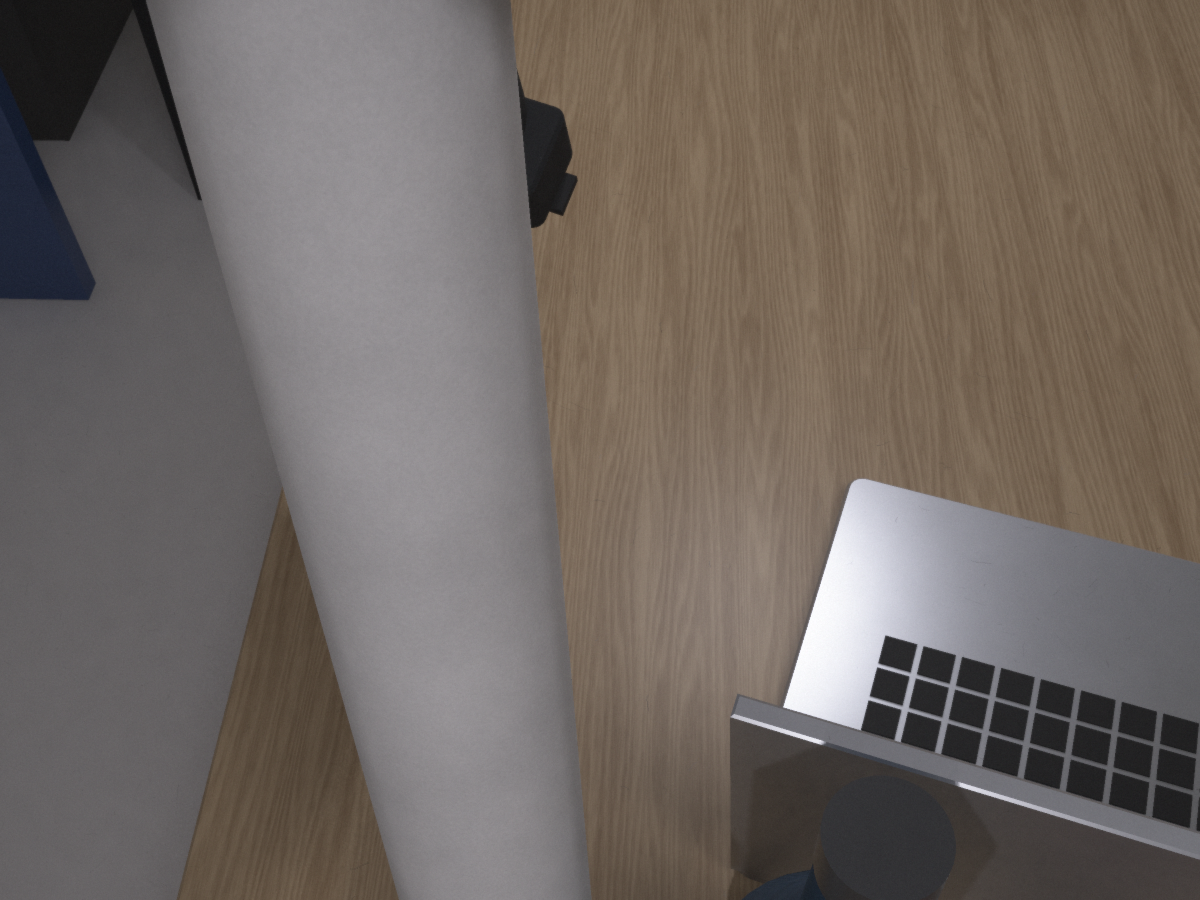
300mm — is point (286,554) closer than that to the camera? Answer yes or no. no
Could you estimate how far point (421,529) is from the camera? approximately 219mm
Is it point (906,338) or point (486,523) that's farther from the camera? point (906,338)
